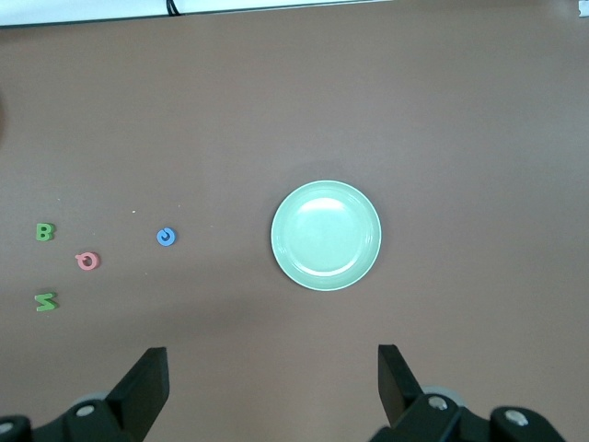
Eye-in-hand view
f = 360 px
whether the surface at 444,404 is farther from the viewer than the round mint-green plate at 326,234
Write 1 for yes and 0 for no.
0

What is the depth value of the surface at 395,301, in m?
0.669

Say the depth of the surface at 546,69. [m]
0.666

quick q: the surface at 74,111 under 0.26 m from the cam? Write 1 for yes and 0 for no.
0

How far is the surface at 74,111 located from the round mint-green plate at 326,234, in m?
0.501

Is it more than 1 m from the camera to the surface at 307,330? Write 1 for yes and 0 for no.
0

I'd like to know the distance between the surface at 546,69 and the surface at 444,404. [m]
0.787

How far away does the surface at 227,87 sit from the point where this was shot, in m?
0.639

